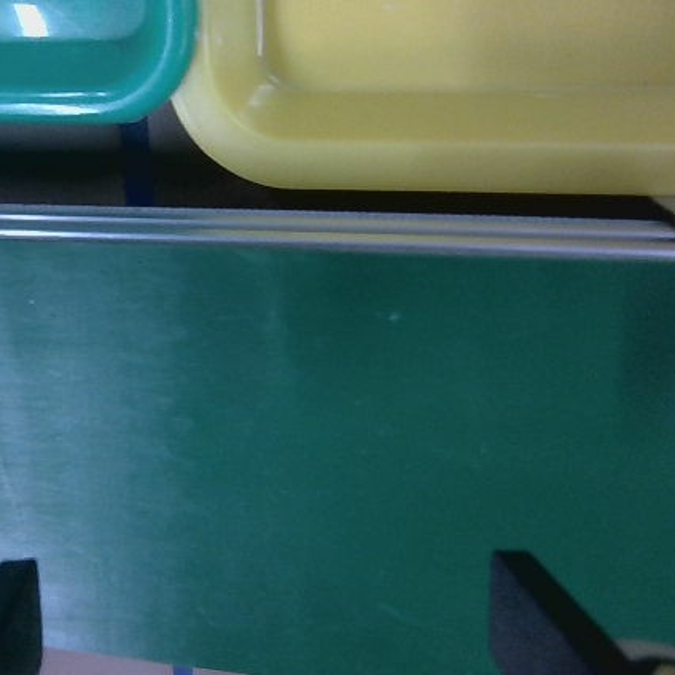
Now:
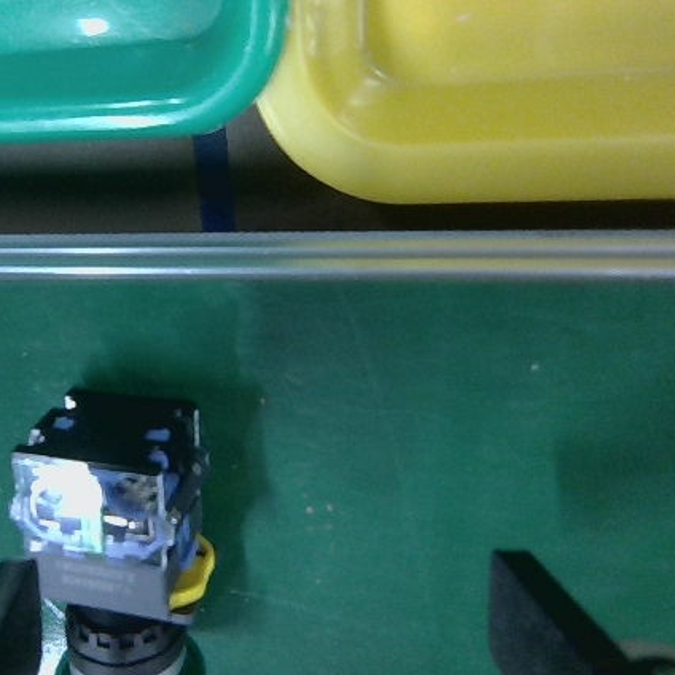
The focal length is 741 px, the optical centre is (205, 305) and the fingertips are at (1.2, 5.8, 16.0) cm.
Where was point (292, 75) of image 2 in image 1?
[200, 78]
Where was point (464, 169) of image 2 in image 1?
[337, 162]
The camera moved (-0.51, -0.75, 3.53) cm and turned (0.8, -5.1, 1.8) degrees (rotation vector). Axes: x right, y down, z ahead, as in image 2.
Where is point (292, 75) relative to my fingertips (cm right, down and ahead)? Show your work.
Same point in image 1: (200, 78)
Lens distortion: small
Corrected for the turn = (200, 78) rotated by (-0.8, 5.1, -1.8) degrees = (259, 88)
Shift in x = 259 - 292 = -33 px
Pixels from centre = 259 - 205 = 54 px
Depth = (focal length * move right - pixels from centre * move ahead) / shift = (741 * (-0.51) - 54 * 3.53) / (-33) = (-377.91 - 190.62) / (-33) = -568.53 / (-33) = 17.2 cm
Right of the camera = (x - centre x) * depth / focal length = (292 - 205) * 17.2 / 741 = 2.0 cm
Down from the camera = (y - centre y) * depth / focal length = (75 - 305) * 17.2 / 741 = -5.3 cm
Offset = (right, down, depth) - fingertips = (2.0, -5.3, 17.2) - (1.2, 5.8, 16.0) = (0.8, -11.1, 1.2) cm
Between the fingers? no
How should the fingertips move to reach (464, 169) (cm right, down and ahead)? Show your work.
Same point in image 1: (337, 162)
Lens distortion: small
Corrected for the turn = (337, 162) rotated by (-0.8, 5.1, -1.8) degrees = (401, 165)
Shift in x = 401 - 464 = -63 px
Pixels from centre = 401 - 205 = 196 px
Depth = (focal length * move right - pixels from centre * move ahead) / shift = (741 * (-0.51) - 196 * 3.53) / (-63) = (-377.91 - 691.88) / (-63) = -1069.79 / (-63) = 17.0 cm
Right of the camera = (x - centre x) * depth / focal length = (464 - 205) * 17.0 / 741 = 5.9 cm
Down from the camera = (y - centre y) * depth / focal length = (169 - 305) * 17.0 / 741 = -3.1 cm
Offset = (right, down, depth) - fingertips = (5.9, -3.1, 17.0) - (1.2, 5.8, 16.0) = (4.7, -8.9, 1.0) cm
Between the fingers? no
